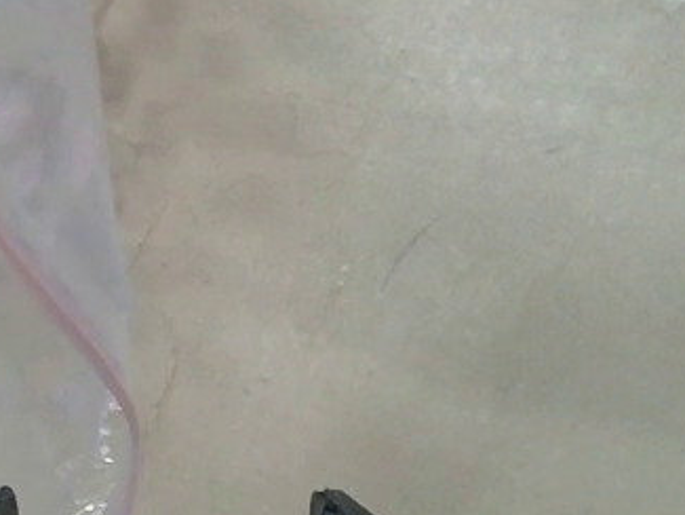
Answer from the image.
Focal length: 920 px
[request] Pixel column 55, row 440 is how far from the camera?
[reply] 0.374 m
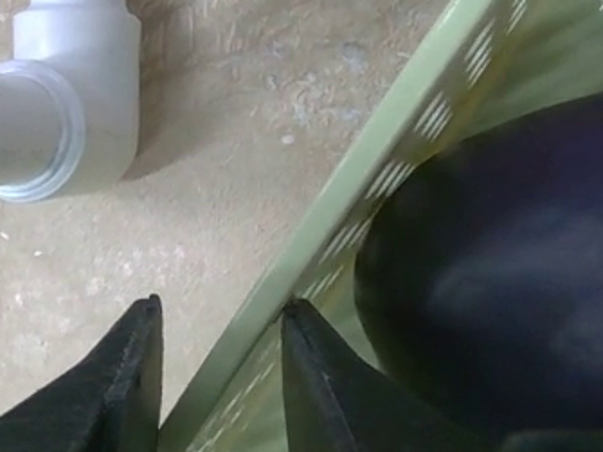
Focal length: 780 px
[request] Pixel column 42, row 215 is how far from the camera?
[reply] 0.227 m
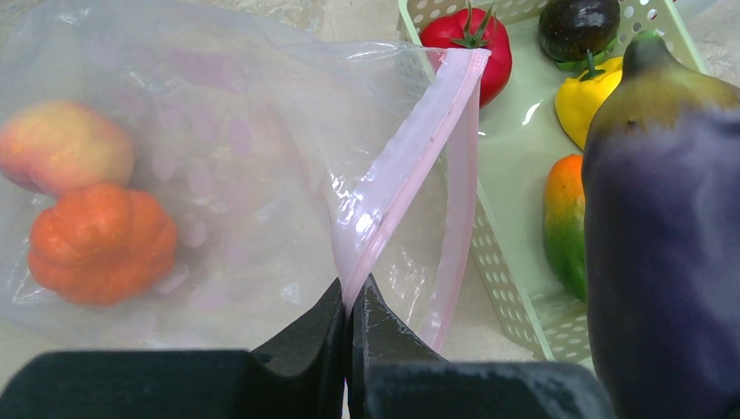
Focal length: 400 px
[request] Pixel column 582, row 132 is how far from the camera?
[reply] 0.339 m
